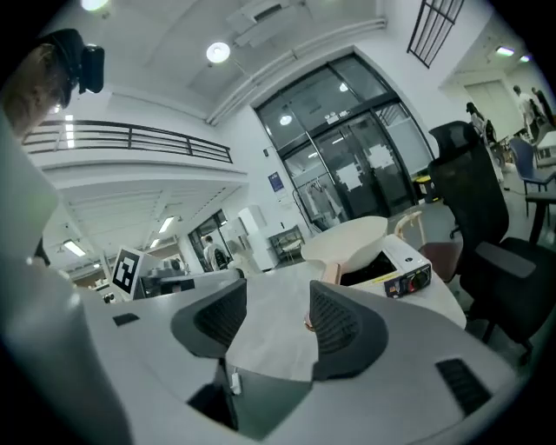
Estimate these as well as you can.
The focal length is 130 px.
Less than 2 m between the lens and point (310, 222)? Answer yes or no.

no

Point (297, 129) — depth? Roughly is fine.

The camera is 3.1 m from point (297, 129).

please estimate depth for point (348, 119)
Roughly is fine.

About 2.5 m from the camera.

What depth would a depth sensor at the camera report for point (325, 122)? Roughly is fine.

The depth is 2.7 m.

